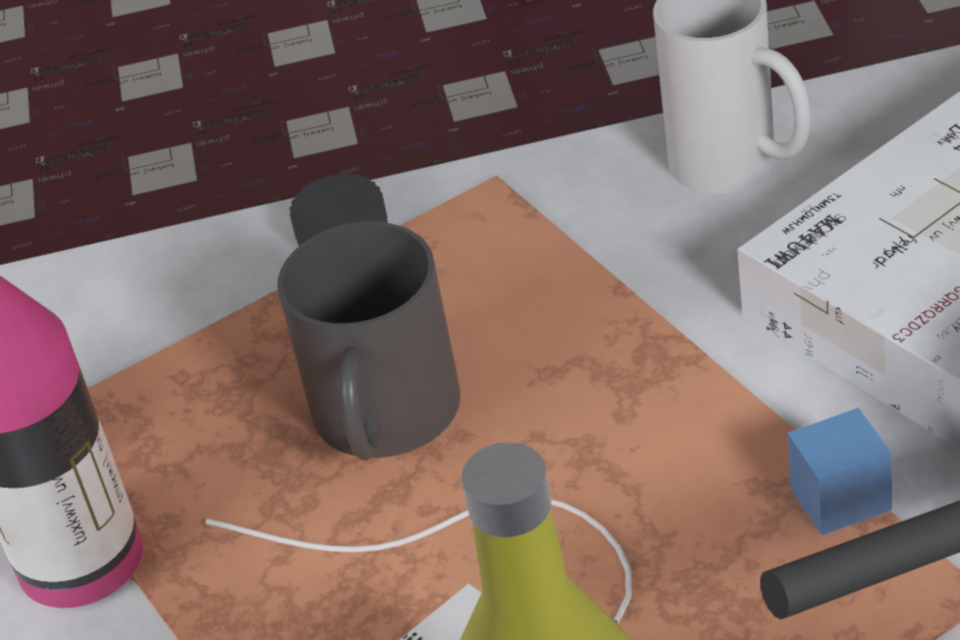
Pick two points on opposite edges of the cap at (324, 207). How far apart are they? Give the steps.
Physical size ≈ 5.9 cm
Edge pixels: (290, 217), (381, 193)
Size in pixels = √((381 - 290)² + (217 - 193)²) = 94 px
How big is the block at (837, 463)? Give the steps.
Physical size ≈ 5.6 cm
Edge pixels: (822, 420), (859, 521)
Size in pixels = √((859 - 822)² + (521 - 420)²) = 108 px
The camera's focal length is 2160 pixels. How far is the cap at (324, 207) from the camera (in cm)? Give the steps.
Distance = focal length × physical size / size in pixels = 2160 × 5.9 / 94 = 135.6 cm
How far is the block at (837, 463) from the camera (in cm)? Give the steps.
Distance = focal length × physical size / size in pixels = 2160 × 5.6 / 108 = 112.0 cm
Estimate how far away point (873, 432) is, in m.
1.100
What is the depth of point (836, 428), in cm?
110.5
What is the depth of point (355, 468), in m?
1.192
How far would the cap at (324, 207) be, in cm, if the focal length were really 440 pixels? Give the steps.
Distance = focal length × physical size / size in pixels = 440 × 5.9 / 94 = 27.6 cm
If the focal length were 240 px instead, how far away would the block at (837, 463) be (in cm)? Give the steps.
Distance = focal length × physical size / size in pixels = 240 × 5.6 / 108 = 12.4 cm
